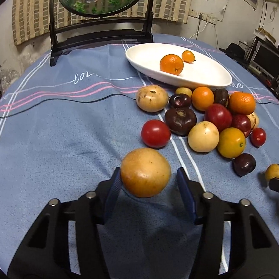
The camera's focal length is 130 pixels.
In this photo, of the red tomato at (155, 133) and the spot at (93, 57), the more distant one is the spot at (93, 57).
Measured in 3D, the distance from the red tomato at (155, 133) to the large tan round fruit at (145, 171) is 4.8 cm.
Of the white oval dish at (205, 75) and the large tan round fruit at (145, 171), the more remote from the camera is the white oval dish.
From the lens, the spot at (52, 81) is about 22.4 cm away.
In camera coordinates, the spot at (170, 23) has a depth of 78.1 cm.
